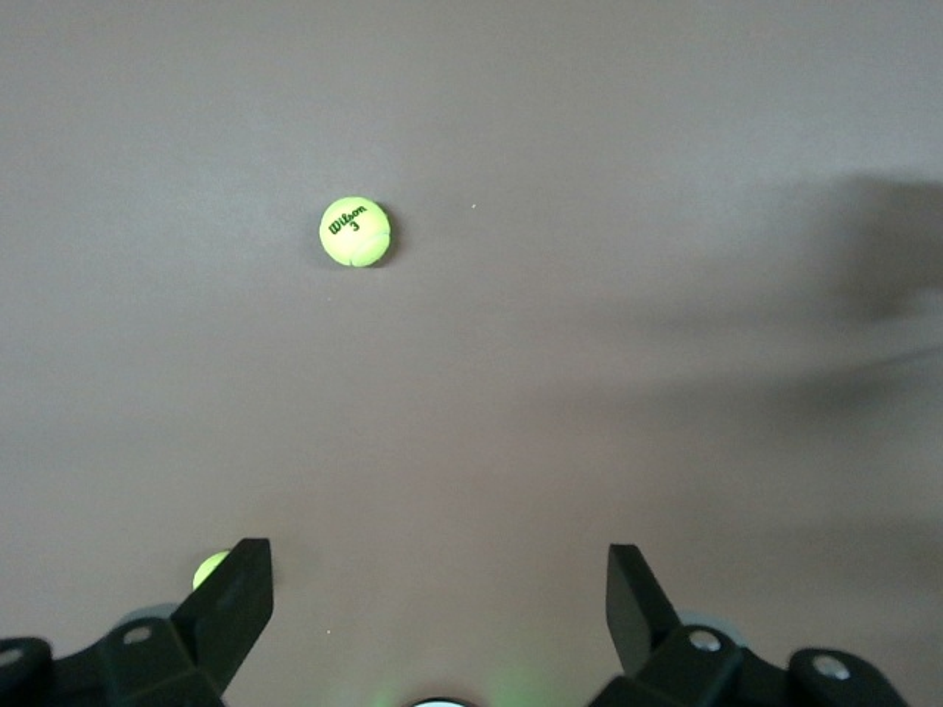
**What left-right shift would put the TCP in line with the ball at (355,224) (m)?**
0.106 to the left

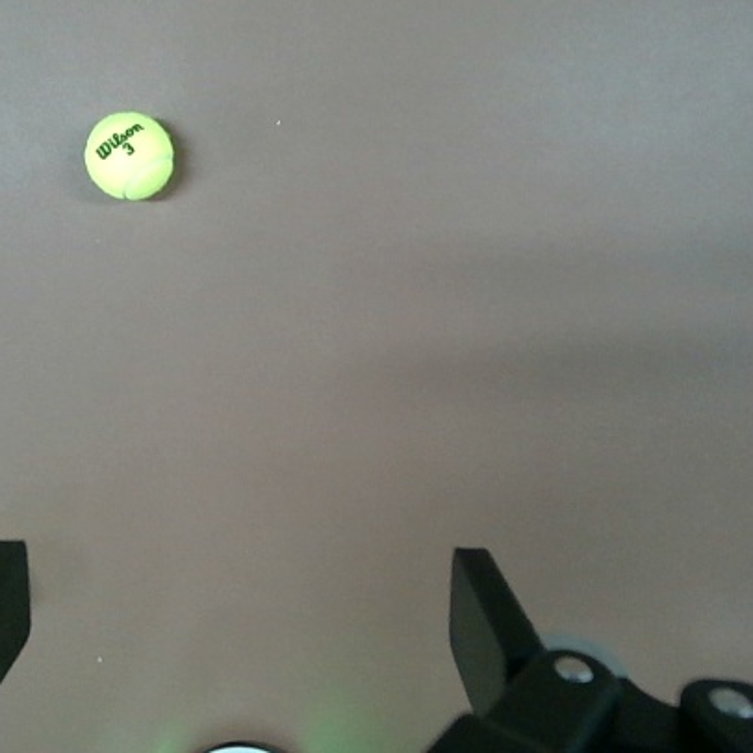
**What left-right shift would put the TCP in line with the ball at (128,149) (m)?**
0.110 to the left

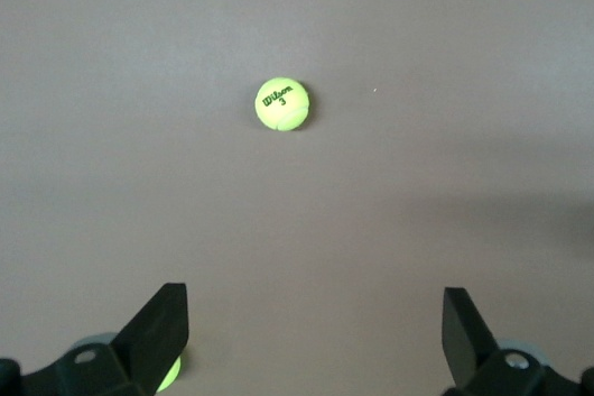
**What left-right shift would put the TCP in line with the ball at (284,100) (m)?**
0.064 to the left

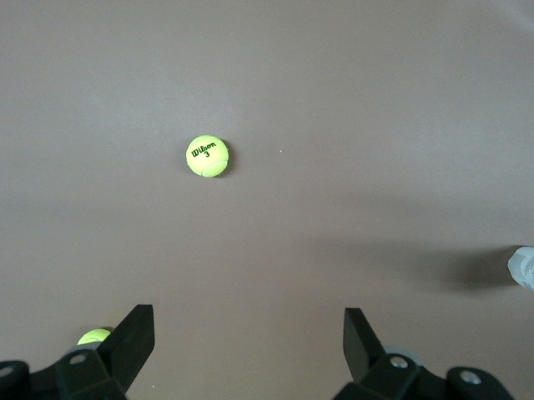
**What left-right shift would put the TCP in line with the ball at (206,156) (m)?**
0.090 to the left

